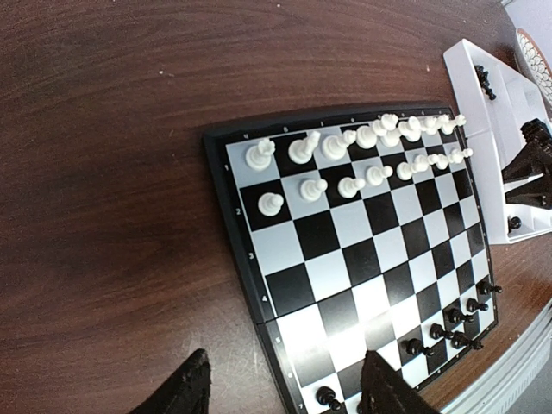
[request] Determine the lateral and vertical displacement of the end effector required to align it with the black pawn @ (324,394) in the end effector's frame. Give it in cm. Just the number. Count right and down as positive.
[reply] +3.1, +12.5
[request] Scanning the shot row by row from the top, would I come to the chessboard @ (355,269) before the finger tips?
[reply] yes
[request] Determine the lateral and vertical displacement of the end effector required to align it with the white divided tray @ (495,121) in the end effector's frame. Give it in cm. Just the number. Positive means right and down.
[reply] +31.5, -7.5
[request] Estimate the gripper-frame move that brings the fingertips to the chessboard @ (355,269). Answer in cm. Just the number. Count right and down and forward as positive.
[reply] +5.4, +4.3, +12.2
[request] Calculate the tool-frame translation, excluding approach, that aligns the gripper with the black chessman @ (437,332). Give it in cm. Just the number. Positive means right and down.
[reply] +14.5, +11.2
